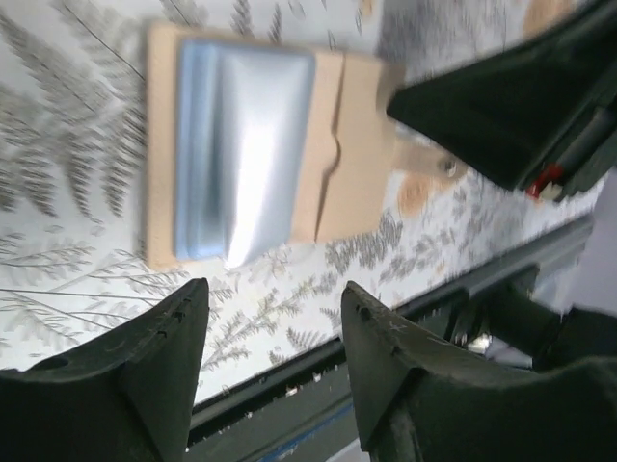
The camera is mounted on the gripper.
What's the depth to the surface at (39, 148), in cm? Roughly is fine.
approx. 14 cm
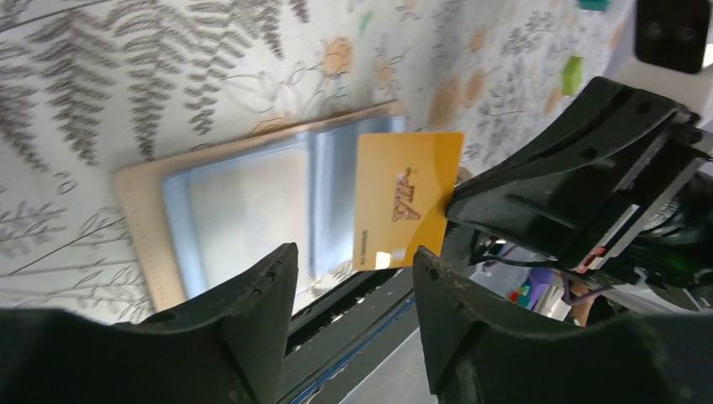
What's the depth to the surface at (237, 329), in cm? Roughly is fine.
approx. 8 cm
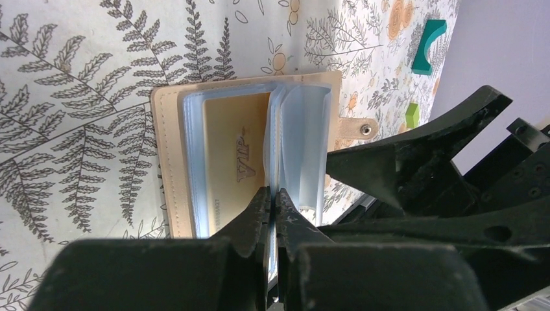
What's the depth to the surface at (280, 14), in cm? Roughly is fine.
approx. 17 cm
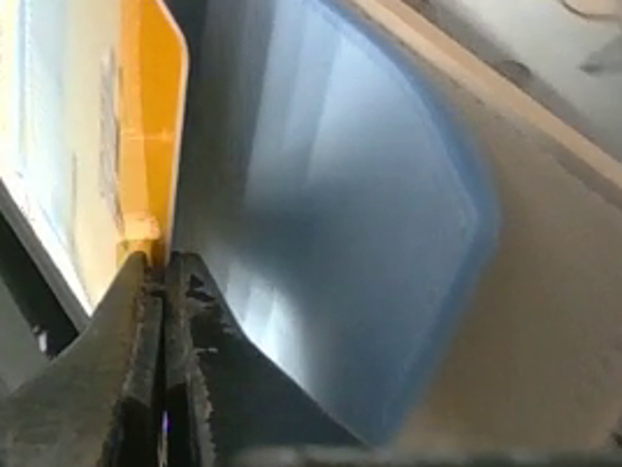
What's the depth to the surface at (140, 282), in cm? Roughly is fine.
approx. 12 cm
